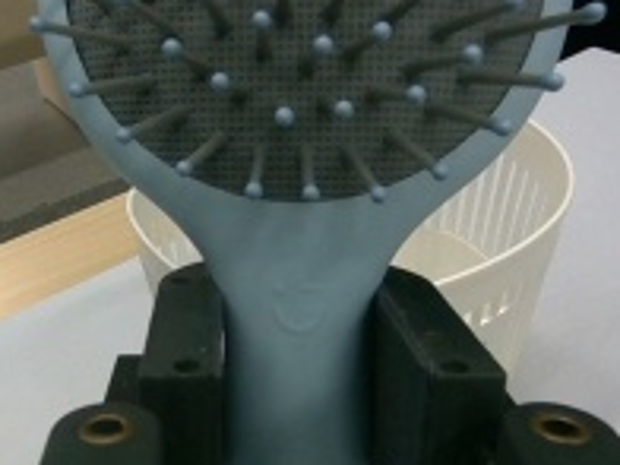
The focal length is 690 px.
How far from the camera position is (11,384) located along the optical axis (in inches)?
12.04

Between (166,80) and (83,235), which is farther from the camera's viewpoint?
(83,235)

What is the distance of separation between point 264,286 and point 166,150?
0.021 meters

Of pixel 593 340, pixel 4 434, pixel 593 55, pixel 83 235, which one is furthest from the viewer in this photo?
pixel 593 55

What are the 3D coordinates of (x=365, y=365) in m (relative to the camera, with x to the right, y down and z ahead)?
(0.007, 0.018, 0.094)

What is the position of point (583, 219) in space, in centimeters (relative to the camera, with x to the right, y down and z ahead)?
(15.3, -0.6, 40.8)

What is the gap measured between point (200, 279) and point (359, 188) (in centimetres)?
2.9

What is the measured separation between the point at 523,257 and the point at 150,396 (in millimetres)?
171

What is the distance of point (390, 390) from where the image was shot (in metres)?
0.088

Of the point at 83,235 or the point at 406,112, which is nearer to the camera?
the point at 406,112

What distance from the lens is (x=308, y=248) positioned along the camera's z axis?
87 millimetres

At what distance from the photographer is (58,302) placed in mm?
352

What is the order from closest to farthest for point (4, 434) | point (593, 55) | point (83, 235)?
point (4, 434) → point (83, 235) → point (593, 55)

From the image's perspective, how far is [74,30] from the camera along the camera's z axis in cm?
8.0

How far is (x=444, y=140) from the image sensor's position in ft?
0.287

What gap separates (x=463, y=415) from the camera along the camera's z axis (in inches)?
3.00

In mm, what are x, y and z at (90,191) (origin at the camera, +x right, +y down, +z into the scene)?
(-581, -109, 1765)

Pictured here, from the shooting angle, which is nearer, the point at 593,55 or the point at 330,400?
the point at 330,400

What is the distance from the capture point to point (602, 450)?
2.68 inches

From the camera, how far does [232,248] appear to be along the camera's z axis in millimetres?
88

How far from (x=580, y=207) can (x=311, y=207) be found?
365mm

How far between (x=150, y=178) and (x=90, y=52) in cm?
1.7

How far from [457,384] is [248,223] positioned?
0.104 feet
